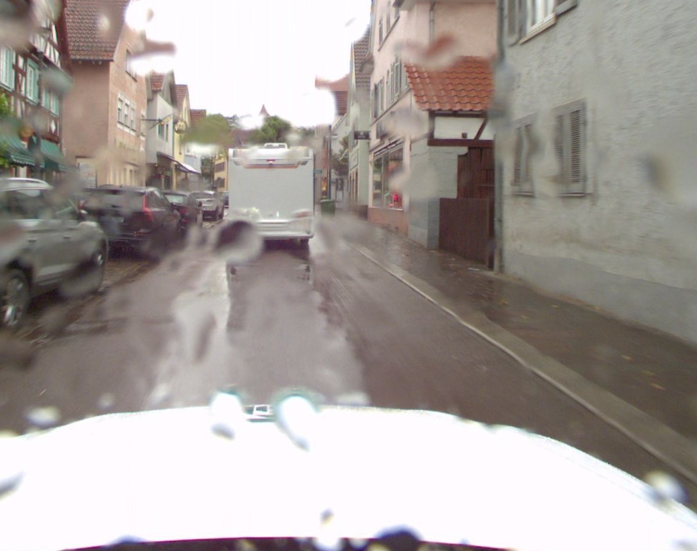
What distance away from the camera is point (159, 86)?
113ft

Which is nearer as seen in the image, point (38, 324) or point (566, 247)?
point (38, 324)

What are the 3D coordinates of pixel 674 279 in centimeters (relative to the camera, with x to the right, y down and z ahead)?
(322, -2, 652)

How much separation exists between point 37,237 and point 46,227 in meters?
0.36

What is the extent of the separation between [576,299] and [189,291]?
17.4ft

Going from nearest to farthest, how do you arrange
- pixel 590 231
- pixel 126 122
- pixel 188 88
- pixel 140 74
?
pixel 590 231 < pixel 126 122 < pixel 140 74 < pixel 188 88

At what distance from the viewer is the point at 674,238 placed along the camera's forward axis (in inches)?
252

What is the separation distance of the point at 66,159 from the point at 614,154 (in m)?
20.0

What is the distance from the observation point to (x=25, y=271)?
5514 mm

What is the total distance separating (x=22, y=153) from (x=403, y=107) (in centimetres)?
1217

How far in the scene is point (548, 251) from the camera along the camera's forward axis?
901cm

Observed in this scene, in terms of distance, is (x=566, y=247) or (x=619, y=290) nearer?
(x=619, y=290)

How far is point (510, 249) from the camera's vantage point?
404 inches

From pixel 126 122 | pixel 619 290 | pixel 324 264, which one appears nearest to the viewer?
pixel 619 290

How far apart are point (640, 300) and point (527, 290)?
1941mm

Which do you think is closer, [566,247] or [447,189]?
[566,247]

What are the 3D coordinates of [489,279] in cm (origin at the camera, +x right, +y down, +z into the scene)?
(217, 0, 985)

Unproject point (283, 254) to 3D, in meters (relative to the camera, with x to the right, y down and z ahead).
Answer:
(-1.73, -0.53, 14.55)

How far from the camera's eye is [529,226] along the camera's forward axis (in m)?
9.62

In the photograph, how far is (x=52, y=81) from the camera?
19.8 m

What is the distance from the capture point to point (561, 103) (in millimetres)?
8381

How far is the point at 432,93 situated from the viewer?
15.6 metres

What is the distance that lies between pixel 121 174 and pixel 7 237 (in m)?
24.7
